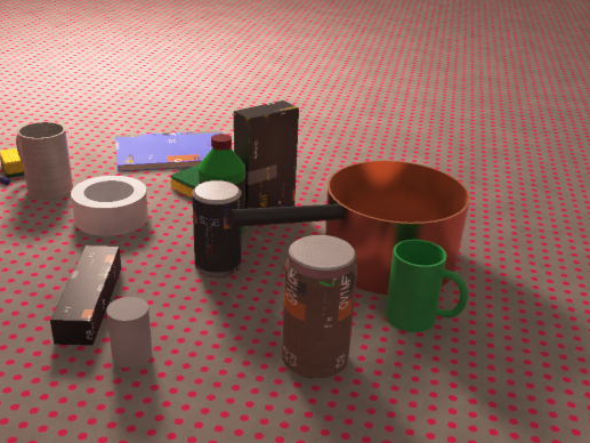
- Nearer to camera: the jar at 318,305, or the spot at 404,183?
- The jar at 318,305
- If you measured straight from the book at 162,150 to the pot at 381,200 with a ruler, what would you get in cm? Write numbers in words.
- Forty-six centimetres
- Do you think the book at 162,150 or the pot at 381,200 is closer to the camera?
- The pot
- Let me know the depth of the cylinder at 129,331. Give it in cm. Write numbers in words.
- Eighty-one centimetres
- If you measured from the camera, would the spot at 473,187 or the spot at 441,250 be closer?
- The spot at 441,250
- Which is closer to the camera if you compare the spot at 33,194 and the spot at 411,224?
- The spot at 411,224
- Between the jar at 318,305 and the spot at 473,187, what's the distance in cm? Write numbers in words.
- Sixty-two centimetres
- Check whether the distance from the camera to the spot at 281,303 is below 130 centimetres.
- Yes
